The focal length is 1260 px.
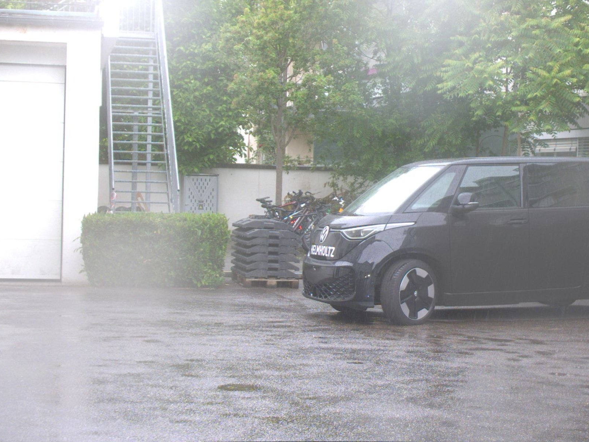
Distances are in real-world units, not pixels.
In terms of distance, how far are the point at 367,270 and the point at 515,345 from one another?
2.34 m

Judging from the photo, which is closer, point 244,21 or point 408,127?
point 408,127

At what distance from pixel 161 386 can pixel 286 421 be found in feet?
4.75

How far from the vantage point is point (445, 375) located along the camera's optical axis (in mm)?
9849

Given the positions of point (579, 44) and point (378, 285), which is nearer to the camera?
point (378, 285)

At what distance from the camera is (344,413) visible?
8061 mm

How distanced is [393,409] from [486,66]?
16.7m

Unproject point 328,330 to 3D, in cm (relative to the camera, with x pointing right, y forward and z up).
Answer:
(35, 1272, -109)

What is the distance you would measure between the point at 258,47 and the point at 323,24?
5.04 ft

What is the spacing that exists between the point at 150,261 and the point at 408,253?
4.60m

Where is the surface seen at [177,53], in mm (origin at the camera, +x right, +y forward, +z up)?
(-2829, 30629, 4043)

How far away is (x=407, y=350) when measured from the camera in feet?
36.9

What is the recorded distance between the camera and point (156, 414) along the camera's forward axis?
7.66m

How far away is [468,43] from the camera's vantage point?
25.8 m

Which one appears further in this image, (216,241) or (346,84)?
(346,84)

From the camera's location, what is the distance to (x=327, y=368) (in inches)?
396

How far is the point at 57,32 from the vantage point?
19.0 metres

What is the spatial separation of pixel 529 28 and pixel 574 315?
11.1 meters

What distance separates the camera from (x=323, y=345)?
1133cm

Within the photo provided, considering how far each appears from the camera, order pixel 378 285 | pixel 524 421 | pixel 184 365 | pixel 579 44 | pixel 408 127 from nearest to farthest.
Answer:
1. pixel 524 421
2. pixel 184 365
3. pixel 378 285
4. pixel 579 44
5. pixel 408 127

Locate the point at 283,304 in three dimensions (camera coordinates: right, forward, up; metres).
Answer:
(-0.14, 15.71, -1.03)

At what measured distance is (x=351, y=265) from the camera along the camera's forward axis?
13832 millimetres

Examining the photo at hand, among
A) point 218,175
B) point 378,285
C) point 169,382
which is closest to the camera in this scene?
point 169,382
